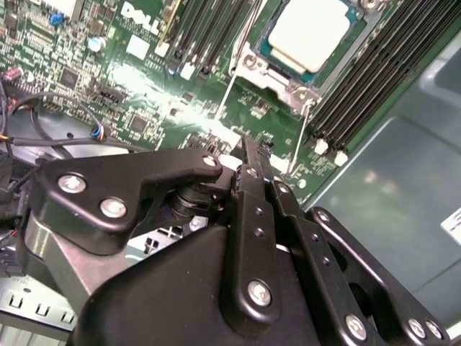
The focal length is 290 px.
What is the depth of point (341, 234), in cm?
11.2
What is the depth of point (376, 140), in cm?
22.2
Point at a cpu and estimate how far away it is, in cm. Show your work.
Position in the image: (310, 32)
Edge pixels: (281, 12), (334, 49)
Size in pixels = sqrt((334 - 281)**2 + (49 - 12)**2) = 65 px
True size ~ 4.3 cm
Distance from the camera = focal length * true size / size in pixels = 290 * 4.3 / 65 = 19.2 cm
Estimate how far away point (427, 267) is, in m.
0.14
